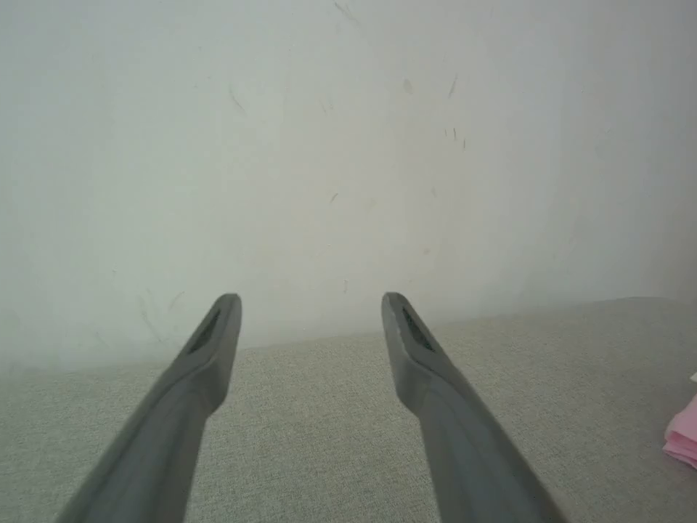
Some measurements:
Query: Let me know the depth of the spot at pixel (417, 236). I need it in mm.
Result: 518 millimeters
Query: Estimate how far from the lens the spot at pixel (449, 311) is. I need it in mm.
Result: 605 millimeters
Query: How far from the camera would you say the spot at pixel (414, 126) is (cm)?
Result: 44.8 centimeters
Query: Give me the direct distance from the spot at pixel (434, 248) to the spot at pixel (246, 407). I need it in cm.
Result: 36.4 centimeters
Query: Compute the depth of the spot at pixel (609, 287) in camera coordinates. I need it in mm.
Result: 740 millimeters
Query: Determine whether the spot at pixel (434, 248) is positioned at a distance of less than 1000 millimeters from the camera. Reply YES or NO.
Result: YES
